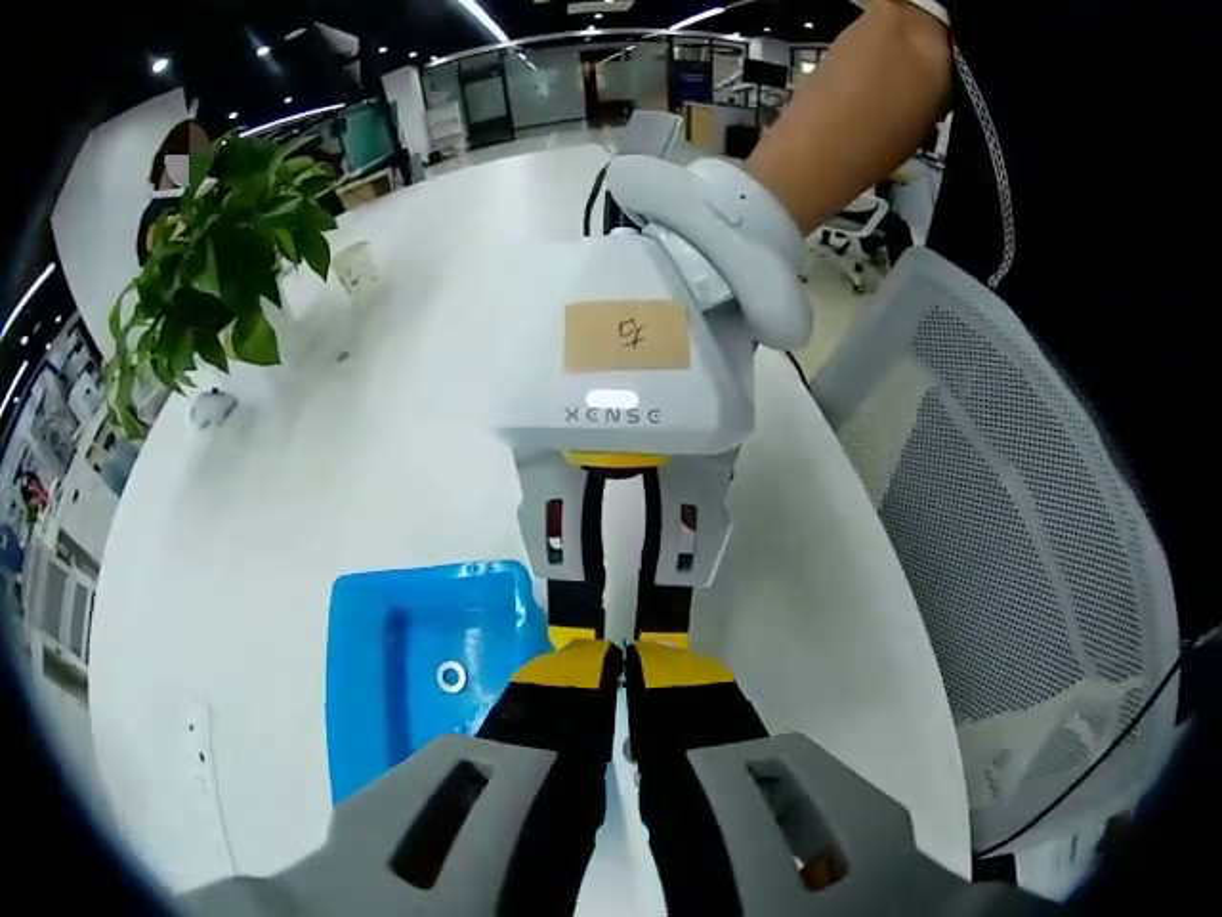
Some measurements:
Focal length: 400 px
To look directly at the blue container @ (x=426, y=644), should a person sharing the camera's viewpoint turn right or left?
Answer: Left.
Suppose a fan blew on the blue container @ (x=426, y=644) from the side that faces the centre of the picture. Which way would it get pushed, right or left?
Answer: Left.
